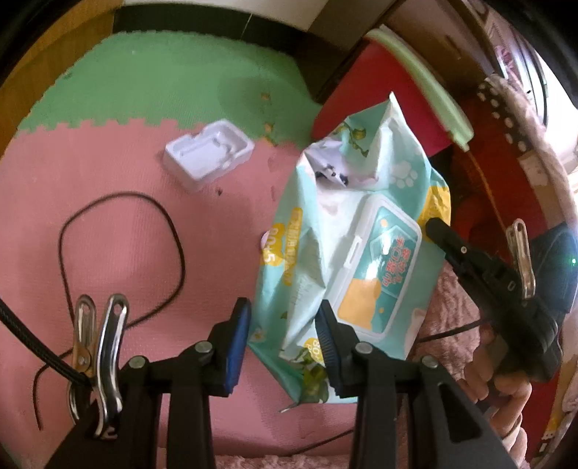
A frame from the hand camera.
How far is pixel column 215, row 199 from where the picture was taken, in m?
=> 0.288 m.
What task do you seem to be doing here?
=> Picking up a plastic package
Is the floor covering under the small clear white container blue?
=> No, the floor covering under it is pink.
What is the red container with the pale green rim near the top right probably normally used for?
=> It looks like a bin or bucket, which is normally used for holding rubbish or other items.
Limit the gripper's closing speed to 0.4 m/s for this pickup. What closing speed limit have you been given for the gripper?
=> 0.4 m/s
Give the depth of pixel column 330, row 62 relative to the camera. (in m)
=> 0.441 m.
